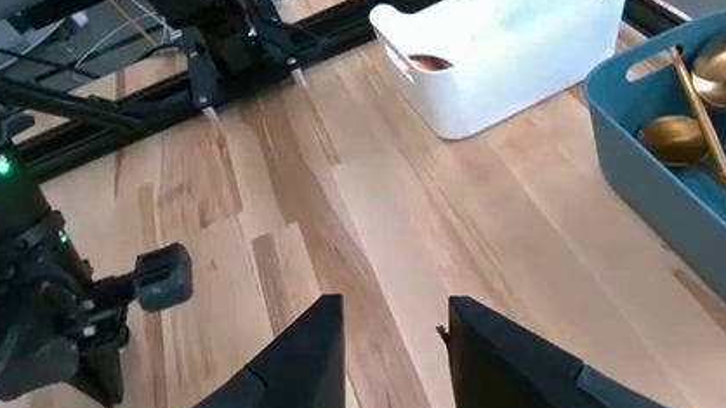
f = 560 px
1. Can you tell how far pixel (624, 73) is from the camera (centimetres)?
40.8cm.
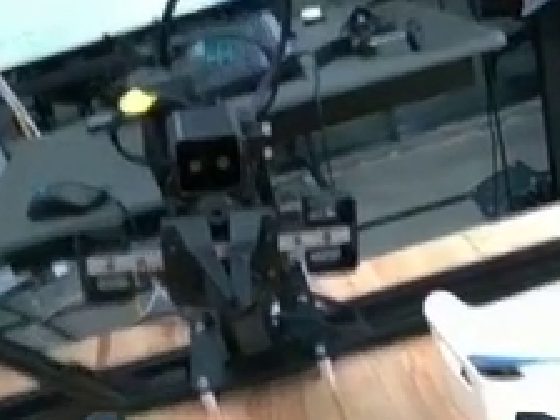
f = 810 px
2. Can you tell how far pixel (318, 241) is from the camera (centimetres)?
53.9cm.
